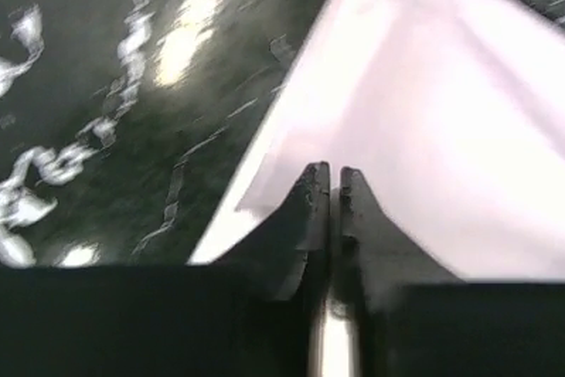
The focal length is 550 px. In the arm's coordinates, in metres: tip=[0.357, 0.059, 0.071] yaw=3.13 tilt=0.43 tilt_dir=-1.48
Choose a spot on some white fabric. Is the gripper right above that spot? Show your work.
White fabric: pixel (523, 158)
Going straight down, the gripper lands at: (347, 98)
Offset right in the image ≈ 0.066 m
Offset up in the image ≈ -0.021 m
Image right, in the arm's axes = (cos(yaw), sin(yaw)) = (cos(3.13), sin(3.13)) = (-1.000, 0.012)
Image up, in the arm's axes = (-sin(yaw), cos(yaw)) = (-0.012, -1.000)
Move = offset right × image right + offset up × image up = 0.066 × (-1.000, 0.012) + (-0.021) × (-0.012, -1.000) = (-0.066, 0.022) m
New position = tip + move = (0.357, 0.059) + (-0.066, 0.022) = (0.291, 0.081) m
Length of the move = √((-0.066)² + 0.022²) = 0.070 m
Lined up (within 0.02 m)? 0.070 ≥ 0.02, so no
